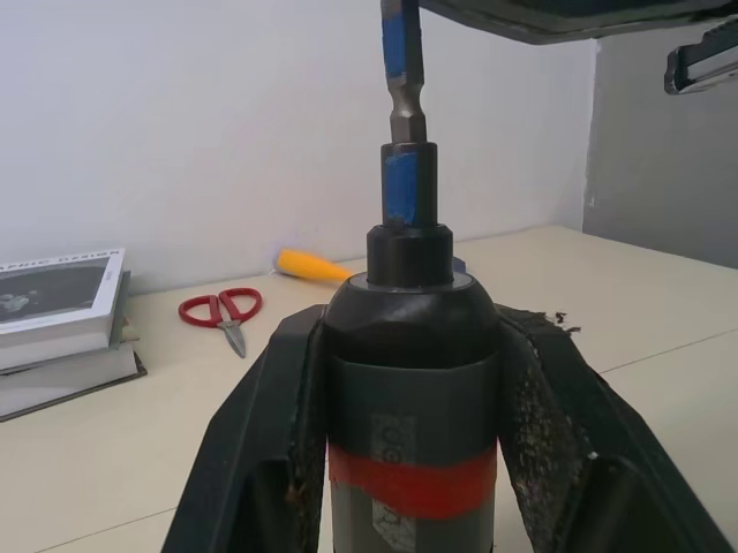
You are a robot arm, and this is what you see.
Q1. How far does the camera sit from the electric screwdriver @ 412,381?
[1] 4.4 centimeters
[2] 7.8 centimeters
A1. 2

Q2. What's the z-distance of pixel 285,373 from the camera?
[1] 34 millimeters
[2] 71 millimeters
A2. 2

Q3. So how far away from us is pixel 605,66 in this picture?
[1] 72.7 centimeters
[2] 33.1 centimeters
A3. 1

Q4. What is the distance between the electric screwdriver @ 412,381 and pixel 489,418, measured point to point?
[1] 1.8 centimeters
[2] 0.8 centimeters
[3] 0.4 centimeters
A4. 1

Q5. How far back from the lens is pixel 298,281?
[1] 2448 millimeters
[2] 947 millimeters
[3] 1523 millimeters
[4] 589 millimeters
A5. 4

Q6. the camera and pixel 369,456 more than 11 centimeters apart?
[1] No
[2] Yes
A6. 1

